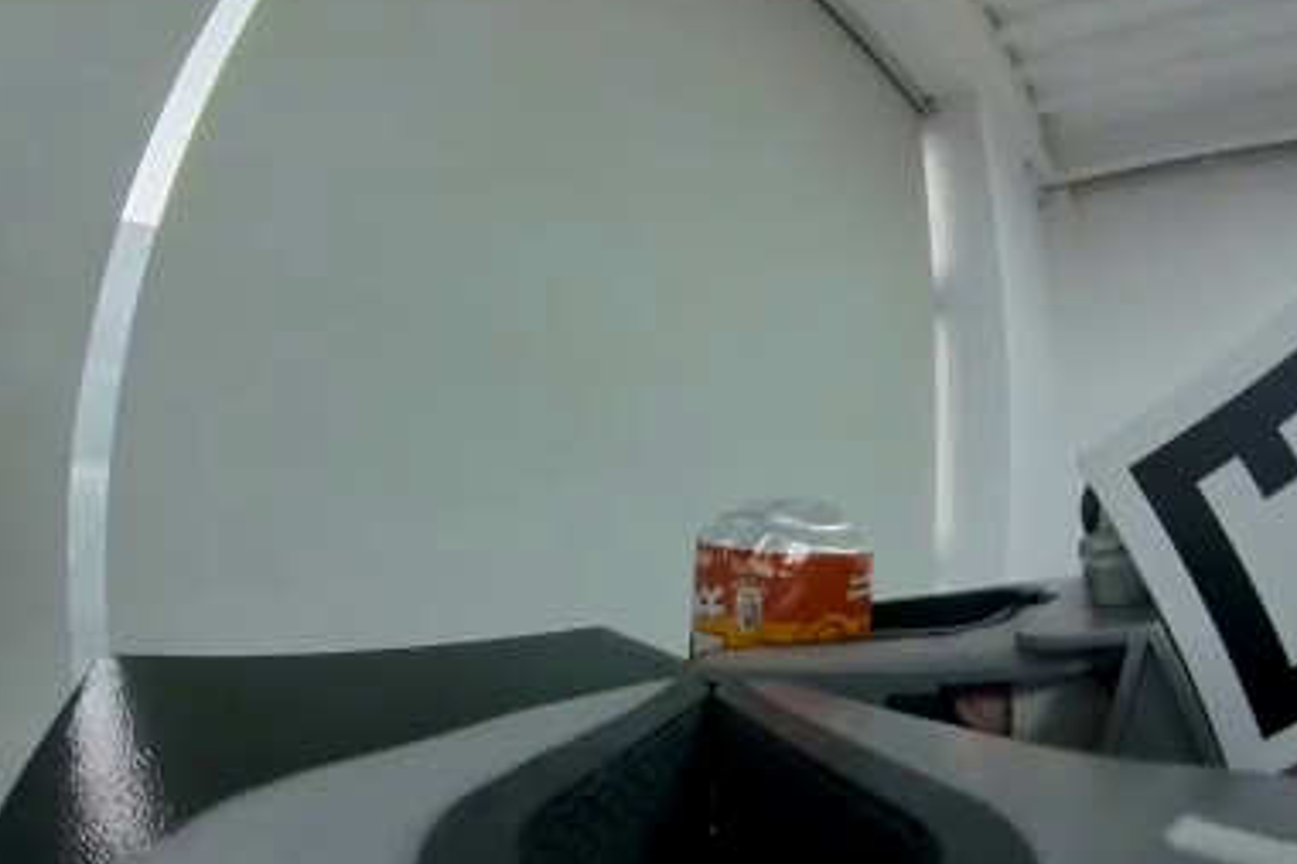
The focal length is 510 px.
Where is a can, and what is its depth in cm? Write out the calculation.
Location: (786, 589)
Opposite edges: (695, 582), (872, 568)
Apparent span = sqrt((872 - 695)**2 + (582 - 568)**2) = 178 px
True span ~ 6.0 cm
Depth = focal length * true span / apparent span = 510 * 6.0 / 178 = 17.2 cm
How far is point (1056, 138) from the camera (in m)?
2.082
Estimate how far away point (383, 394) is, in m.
0.509
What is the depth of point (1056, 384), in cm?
206.0
